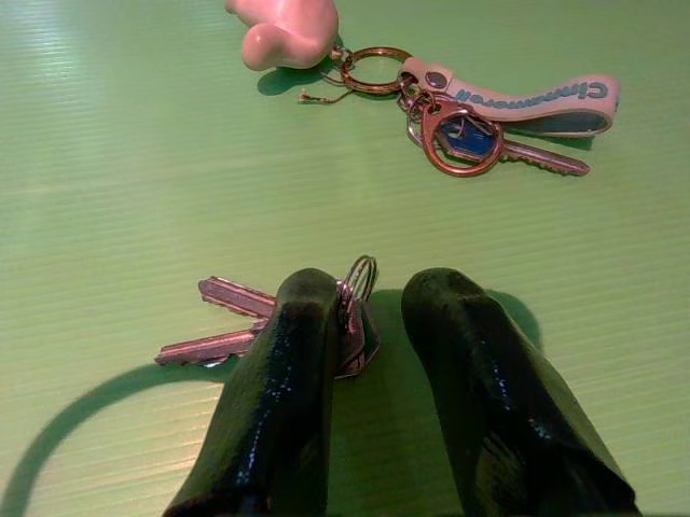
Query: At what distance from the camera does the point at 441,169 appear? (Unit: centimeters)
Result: 13.4
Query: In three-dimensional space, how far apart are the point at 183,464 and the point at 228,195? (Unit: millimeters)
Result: 73
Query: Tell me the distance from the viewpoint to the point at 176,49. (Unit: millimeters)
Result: 161
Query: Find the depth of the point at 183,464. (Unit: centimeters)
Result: 9.6
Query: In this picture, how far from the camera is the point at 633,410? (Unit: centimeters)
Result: 10.3
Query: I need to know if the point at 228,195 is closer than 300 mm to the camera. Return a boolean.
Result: True
